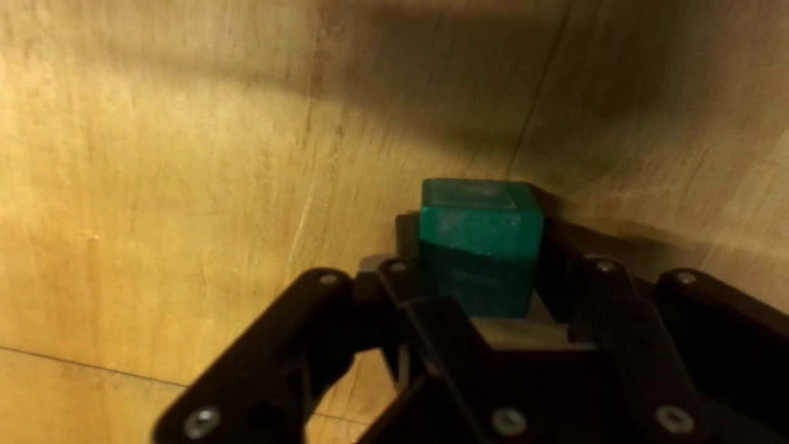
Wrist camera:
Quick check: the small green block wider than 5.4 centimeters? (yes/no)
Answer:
no
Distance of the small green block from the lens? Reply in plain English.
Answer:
From the viewpoint of this photo, the small green block is 14.1 centimeters away.
